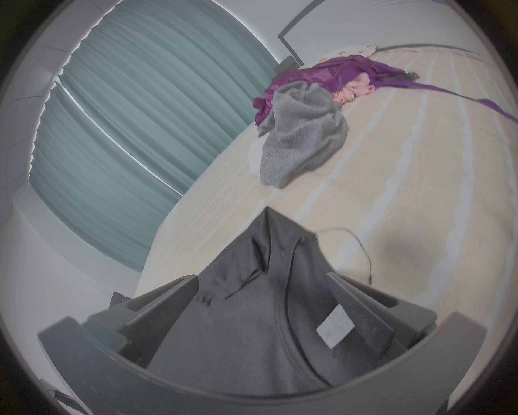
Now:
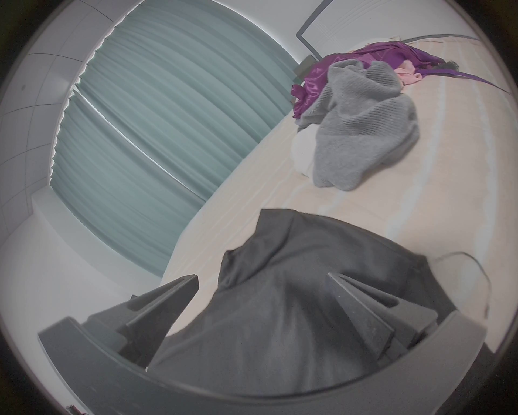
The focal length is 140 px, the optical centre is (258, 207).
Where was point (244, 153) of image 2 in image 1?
[219, 149]
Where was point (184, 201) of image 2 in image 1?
[162, 196]
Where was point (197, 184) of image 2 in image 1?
[174, 178]
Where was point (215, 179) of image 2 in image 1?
[192, 173]
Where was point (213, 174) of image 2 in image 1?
[190, 168]
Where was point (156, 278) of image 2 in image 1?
[135, 273]
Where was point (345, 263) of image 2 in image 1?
[265, 236]
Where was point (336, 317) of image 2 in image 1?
[256, 270]
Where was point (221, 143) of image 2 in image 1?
[198, 138]
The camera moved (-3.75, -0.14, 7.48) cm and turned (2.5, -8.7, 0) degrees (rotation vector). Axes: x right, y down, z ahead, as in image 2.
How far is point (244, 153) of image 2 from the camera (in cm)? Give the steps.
In image 1: (219, 149)
Lens distortion: small
With the camera's turn undone = (219, 149) rotated by (-2.5, 8.7, 0) degrees = (242, 158)
Shift in y = 158 - 153 = 5 px, too small to triangulate
Estimated depth: about 128.4 cm
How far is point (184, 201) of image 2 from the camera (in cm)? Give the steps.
In image 1: (162, 196)
Lens distortion: too large to triangulate
Estimated depth: about 137.0 cm
